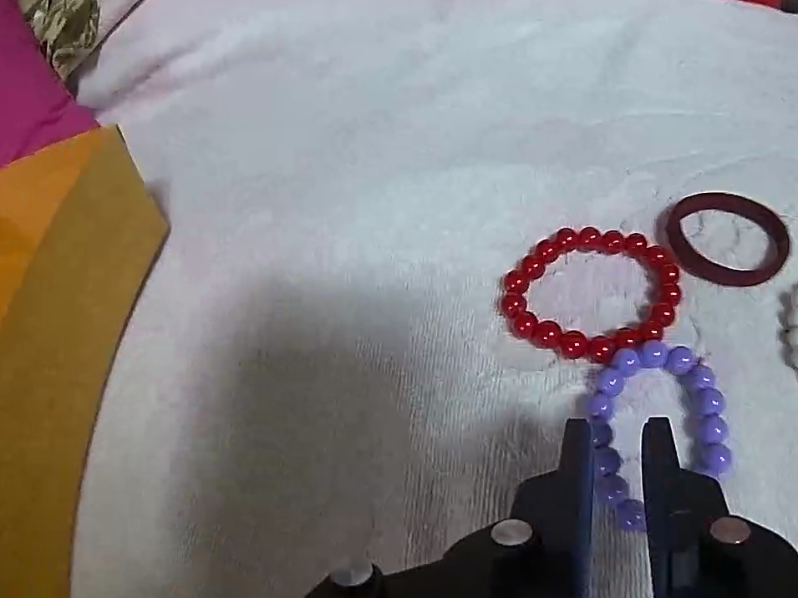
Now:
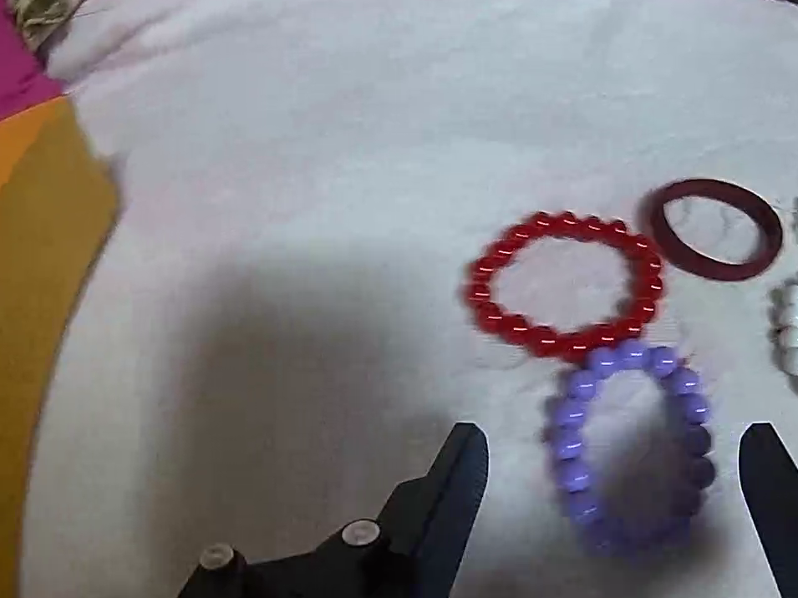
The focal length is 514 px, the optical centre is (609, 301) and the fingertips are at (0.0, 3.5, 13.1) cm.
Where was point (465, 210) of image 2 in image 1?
[494, 228]
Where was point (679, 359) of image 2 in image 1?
[696, 357]
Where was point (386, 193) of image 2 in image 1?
[420, 214]
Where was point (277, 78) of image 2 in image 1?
[306, 106]
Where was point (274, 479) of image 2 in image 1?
[320, 480]
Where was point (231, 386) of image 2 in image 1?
[276, 394]
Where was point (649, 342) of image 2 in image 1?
[669, 342]
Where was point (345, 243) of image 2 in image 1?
[382, 261]
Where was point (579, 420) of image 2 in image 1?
[606, 413]
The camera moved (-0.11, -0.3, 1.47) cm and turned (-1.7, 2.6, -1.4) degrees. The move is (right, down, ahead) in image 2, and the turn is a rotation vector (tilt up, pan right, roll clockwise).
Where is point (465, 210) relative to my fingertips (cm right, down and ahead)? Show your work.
Same point in image 1: (494, 228)
Lens distortion: small
Corrected for the turn = (494, 228) rotated by (1.7, -2.6, 1.4) degrees = (471, 208)
Parallax in x = 471 - 465 = 6 px, too small to triangulate
Estimated depth ≈ 17.9 cm
Right of the camera ≈ -5.2 cm
Down from the camera ≈ -3.3 cm
Offset = (right, down, depth) - fingertips = (-5.2, -3.3, 17.9) - (0.0, 3.5, 13.1) = (-5.2, -6.8, 4.8) cm
Would the fingertips close on that exact spot? no
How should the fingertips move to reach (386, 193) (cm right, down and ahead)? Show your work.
Same point in image 1: (420, 214)
Lens distortion: too large to triangulate
Estimated depth ≈ 17.8 cm
Right of the camera ≈ -8.4 cm
Down from the camera ≈ -4.1 cm
Offset = (right, down, depth) - fingertips = (-8.4, -4.1, 17.8) - (0.0, 3.5, 13.1) = (-8.4, -7.6, 4.7) cm
Would the fingertips close on that exact spot? no
